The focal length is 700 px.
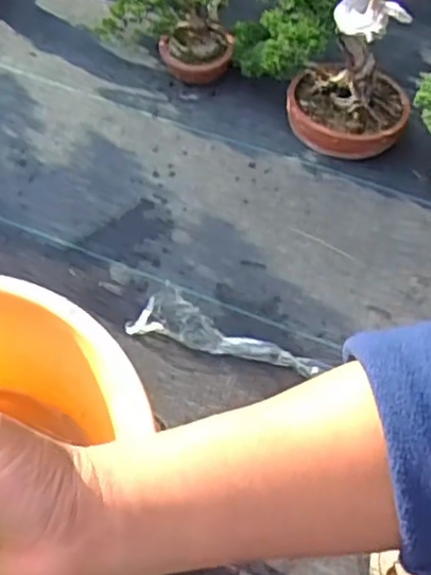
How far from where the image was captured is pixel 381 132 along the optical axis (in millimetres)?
954

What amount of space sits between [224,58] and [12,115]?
0.33 metres

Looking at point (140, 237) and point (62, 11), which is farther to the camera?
point (62, 11)

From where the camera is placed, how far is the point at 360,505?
341 mm

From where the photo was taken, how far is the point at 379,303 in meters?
0.87

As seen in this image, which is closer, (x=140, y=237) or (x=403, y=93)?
(x=140, y=237)

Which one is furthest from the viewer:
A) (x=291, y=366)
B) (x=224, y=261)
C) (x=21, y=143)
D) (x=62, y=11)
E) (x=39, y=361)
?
(x=62, y=11)

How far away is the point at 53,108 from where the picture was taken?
1.02 meters

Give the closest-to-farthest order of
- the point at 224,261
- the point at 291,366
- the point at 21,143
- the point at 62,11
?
the point at 291,366 < the point at 224,261 < the point at 21,143 < the point at 62,11

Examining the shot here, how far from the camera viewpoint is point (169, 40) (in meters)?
1.06

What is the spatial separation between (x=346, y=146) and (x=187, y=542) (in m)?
0.72

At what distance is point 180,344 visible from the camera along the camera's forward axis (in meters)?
0.81

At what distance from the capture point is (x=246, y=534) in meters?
0.34

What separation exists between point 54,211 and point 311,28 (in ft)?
1.35

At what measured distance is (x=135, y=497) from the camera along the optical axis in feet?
1.09

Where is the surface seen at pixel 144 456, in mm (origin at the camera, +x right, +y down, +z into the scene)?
(-34, 81, 346)

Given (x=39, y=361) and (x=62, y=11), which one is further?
(x=62, y=11)

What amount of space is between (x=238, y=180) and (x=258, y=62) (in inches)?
6.83

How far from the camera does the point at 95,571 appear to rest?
329 millimetres

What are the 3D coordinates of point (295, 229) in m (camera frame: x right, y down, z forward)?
(0.105, -0.076, 0.917)

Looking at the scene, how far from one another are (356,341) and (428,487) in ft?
0.26

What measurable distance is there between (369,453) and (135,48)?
0.92 metres

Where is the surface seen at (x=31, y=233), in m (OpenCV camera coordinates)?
(-0.234, -0.068, 0.879)
